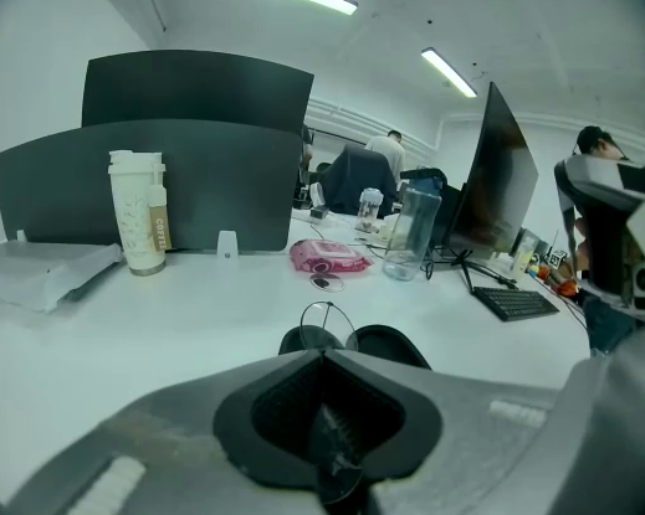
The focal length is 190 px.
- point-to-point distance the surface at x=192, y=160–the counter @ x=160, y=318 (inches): 10.0
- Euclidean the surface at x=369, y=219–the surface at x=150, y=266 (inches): 27.8
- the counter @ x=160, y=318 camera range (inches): 7.2
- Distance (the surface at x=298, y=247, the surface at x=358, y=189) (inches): 32.8
